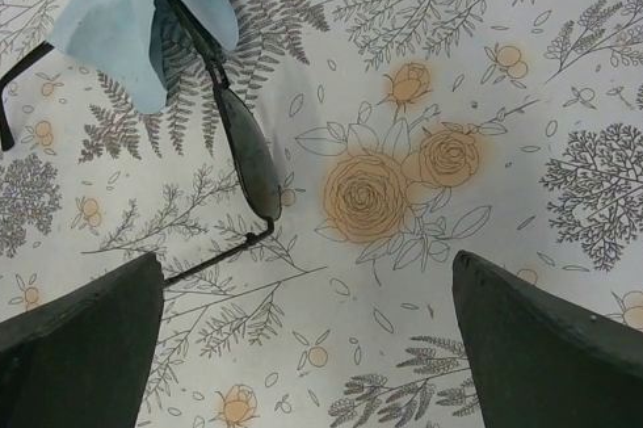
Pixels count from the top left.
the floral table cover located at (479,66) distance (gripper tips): 13.9 centimetres.
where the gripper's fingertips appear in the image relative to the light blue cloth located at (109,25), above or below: Below.
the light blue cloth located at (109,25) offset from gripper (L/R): Left: 10.0 centimetres.
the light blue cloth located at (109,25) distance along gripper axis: 15.5 centimetres.
